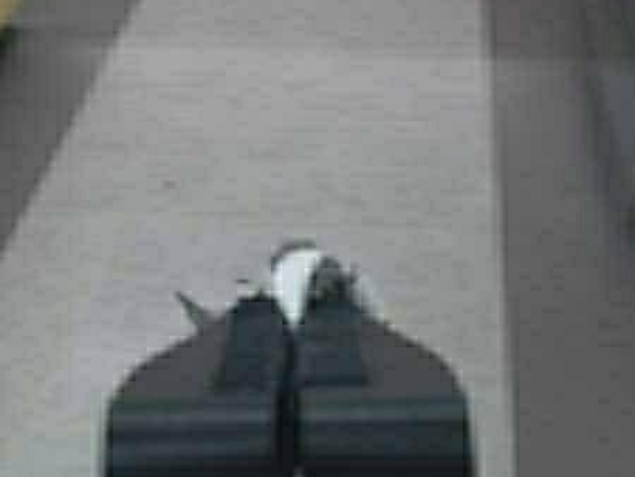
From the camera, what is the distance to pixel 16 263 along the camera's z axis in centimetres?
193.2

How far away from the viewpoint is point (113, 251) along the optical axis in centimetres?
194.3

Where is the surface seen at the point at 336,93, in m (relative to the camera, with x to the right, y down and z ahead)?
(0.049, -0.372, 2.339)

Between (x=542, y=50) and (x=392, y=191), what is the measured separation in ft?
2.39

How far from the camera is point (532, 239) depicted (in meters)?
1.90

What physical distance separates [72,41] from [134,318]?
3.734ft

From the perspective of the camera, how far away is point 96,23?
267.7 centimetres

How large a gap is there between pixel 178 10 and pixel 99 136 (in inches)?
24.99

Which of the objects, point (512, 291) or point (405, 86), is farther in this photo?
point (405, 86)

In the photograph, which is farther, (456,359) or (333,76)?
(333,76)

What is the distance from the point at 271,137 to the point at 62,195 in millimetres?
510

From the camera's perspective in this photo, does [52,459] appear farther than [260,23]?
No

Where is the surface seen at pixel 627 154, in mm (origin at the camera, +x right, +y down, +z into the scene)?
(648, -176, 1890)

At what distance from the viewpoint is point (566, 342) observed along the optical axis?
66.54 inches

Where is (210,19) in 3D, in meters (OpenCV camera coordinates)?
(-0.311, -0.643, 2.664)

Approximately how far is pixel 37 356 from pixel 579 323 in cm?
103.2

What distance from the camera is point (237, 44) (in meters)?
2.55

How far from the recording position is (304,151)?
2.17m

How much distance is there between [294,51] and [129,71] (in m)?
0.45

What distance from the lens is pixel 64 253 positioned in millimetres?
1948

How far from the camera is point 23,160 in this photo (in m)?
2.20
